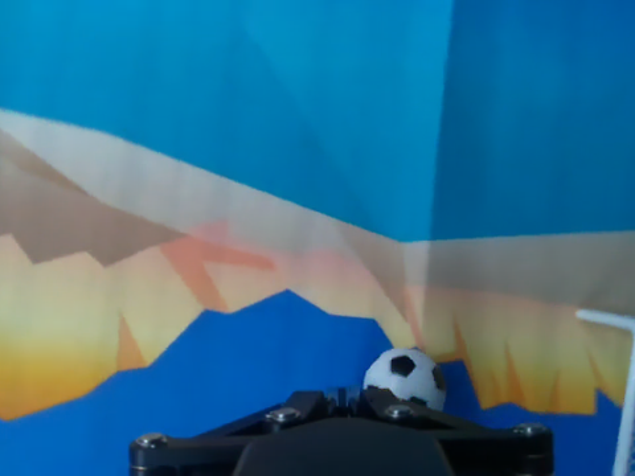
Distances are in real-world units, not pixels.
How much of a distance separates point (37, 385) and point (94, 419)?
31 millimetres

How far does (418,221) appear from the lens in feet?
0.93

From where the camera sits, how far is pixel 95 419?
0.940 feet

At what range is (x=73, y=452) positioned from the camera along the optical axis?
0.29m

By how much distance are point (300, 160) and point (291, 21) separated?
68 millimetres

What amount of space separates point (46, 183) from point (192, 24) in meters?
0.10

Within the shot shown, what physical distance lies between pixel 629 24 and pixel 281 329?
0.23 m

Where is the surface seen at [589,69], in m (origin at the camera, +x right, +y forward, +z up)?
(0.133, 0.285, 0.082)

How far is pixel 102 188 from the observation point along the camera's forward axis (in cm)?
29.2

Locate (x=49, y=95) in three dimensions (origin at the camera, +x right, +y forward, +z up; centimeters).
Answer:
(-12.8, 29.5, 6.8)

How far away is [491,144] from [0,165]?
0.23 metres

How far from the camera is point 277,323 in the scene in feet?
0.94

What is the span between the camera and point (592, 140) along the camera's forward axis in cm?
28.3

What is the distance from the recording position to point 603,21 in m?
0.29

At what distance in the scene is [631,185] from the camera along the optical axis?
0.28m

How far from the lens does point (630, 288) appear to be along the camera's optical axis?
10.93 inches

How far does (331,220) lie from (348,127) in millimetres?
46

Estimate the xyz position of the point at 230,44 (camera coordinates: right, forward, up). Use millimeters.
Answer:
(-42, 293, 94)
